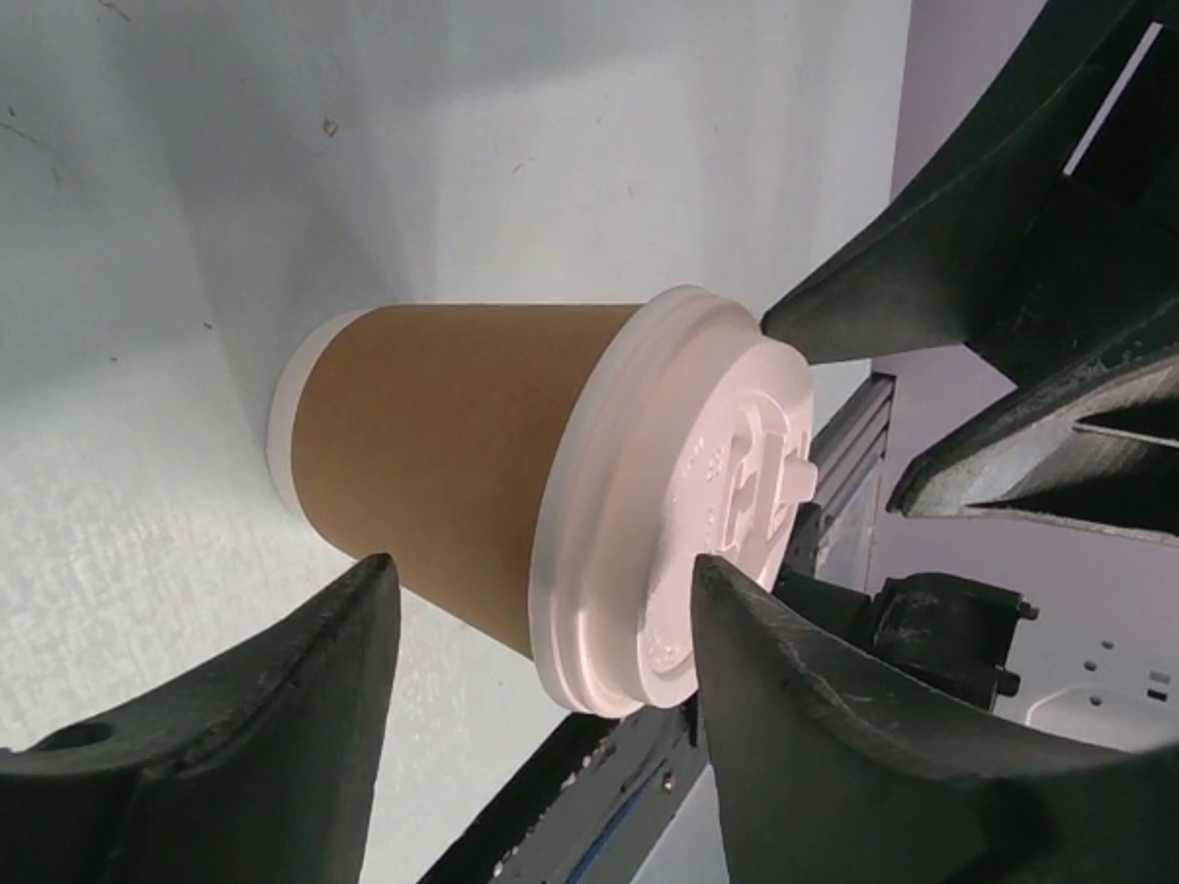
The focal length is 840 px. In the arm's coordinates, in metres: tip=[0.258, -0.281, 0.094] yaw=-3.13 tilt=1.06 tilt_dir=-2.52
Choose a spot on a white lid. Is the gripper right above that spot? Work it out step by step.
White lid: at (683, 478)
Spot straight below the gripper: (542, 570)
Error right in the image ≈ 0.018 m
Error up in the image ≈ 0.016 m
Image right, in the arm's axes = (cos(yaw), sin(yaw)) = (cos(-3.13), sin(-3.13)) = (-1.000, -0.012)
Image up, in the arm's axes = (-sin(yaw), cos(yaw)) = (0.012, -1.000)
Move = error right × image right + error up × image up = 0.018 × (-1.000, -0.012) + 0.016 × (0.012, -1.000) = (-0.018, -0.016) m
Goal = tip + move = (0.258, -0.281) + (-0.018, -0.016) = (0.240, -0.297) m
Distance to move = √((-0.018)² + (-0.016)²) = 0.024 m
Lined up (within 0.02 m)? 0.024 ≥ 0.02, so no
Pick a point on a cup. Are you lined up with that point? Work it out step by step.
Cup: at (538, 446)
Spot straight below the gripper: (542, 570)
Error right in the image ≈ 0.004 m
Error up in the image ≈ 0.022 m
Image right, in the arm's axes = (cos(yaw), sin(yaw)) = (cos(-3.13), sin(-3.13)) = (-1.000, -0.012)
Image up, in the arm's axes = (-sin(yaw), cos(yaw)) = (0.012, -1.000)
Move = error right × image right + error up × image up = 0.004 × (-1.000, -0.012) + 0.022 × (0.012, -1.000) = (-0.004, -0.022) m
Goal = tip + move = (0.258, -0.281) + (-0.004, -0.022) = (0.254, -0.303) m
Distance to move = √((-0.004)² + (-0.022)²) = 0.022 m
Lined up (within 0.02 m)? 0.022 ≥ 0.02, so no
